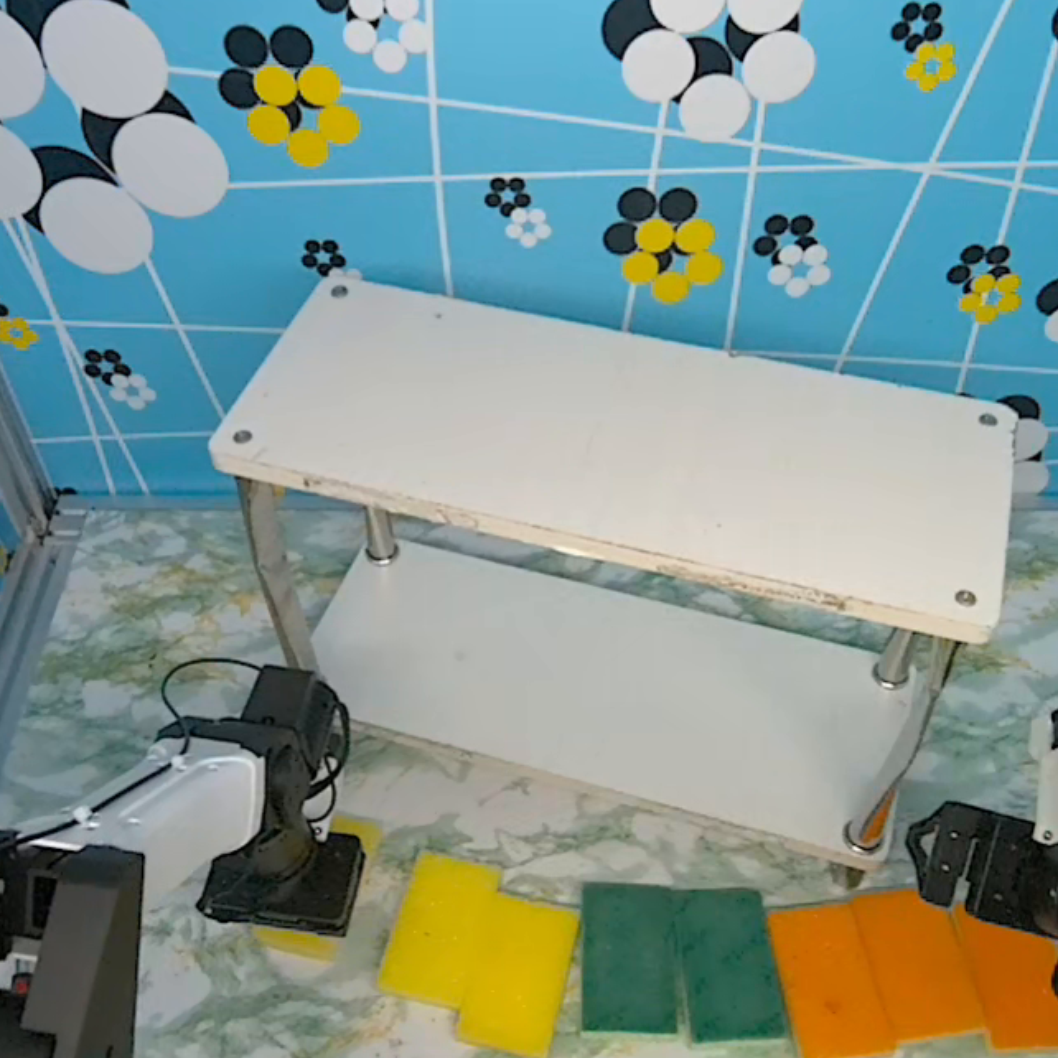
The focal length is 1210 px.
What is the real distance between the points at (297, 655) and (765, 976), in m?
0.43
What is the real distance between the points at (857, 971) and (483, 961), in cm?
28.0
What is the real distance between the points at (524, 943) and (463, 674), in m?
0.23
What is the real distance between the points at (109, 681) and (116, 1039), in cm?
63.6
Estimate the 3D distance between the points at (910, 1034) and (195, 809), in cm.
54.8
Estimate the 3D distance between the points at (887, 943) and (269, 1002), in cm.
46.6
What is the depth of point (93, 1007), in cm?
48.1
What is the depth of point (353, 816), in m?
1.01
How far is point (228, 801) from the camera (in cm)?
67.8
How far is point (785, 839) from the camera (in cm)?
92.2
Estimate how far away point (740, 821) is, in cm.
92.7
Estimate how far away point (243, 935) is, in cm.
94.4
